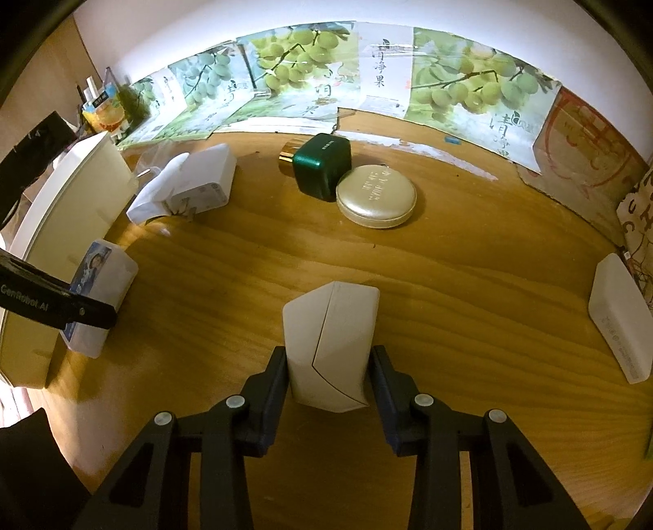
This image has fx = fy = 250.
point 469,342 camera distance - 124 mm
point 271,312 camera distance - 141 mm
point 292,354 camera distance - 107 mm
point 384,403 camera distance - 85 mm
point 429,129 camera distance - 202 mm
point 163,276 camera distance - 159 mm
